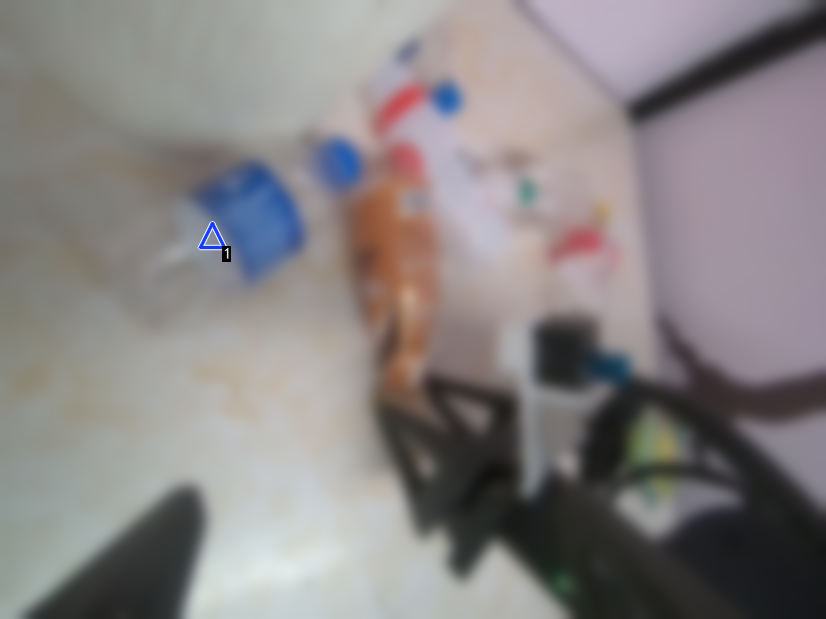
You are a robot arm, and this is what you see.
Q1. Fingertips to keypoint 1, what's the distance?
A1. 13.6 centimetres

